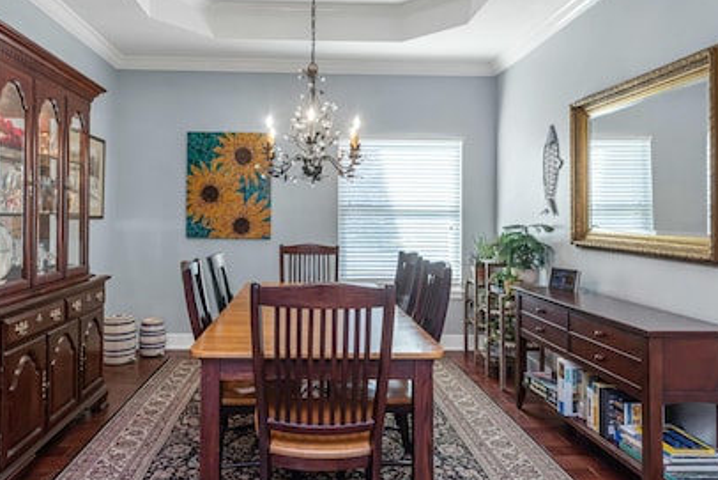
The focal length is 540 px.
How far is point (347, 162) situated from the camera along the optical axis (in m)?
5.16

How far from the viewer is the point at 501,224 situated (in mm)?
5189

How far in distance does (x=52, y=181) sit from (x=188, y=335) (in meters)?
2.45

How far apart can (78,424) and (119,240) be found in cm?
210

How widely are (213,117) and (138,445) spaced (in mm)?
3012

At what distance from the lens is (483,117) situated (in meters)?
5.24

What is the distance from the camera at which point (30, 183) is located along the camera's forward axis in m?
2.58

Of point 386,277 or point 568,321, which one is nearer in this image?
point 568,321

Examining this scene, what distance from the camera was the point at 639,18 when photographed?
3074 millimetres

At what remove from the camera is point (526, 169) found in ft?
15.1

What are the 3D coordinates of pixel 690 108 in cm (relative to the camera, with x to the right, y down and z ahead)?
(161, -65, 273)

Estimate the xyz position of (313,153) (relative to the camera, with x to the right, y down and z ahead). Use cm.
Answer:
(-27, -50, 303)

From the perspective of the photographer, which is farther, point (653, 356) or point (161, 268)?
point (161, 268)

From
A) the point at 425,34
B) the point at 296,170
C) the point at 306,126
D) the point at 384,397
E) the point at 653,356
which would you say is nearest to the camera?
the point at 384,397

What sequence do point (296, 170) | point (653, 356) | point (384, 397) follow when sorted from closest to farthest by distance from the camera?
1. point (384, 397)
2. point (653, 356)
3. point (296, 170)

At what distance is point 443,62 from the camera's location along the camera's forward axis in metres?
5.06

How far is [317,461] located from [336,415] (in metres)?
0.18

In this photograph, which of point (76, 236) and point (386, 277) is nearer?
point (76, 236)

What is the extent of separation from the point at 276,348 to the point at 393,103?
372 centimetres

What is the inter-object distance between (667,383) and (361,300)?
145 cm

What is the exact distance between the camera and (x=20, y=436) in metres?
2.45

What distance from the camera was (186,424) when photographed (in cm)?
326

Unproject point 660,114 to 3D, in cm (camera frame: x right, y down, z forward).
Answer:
(159, -67, 295)
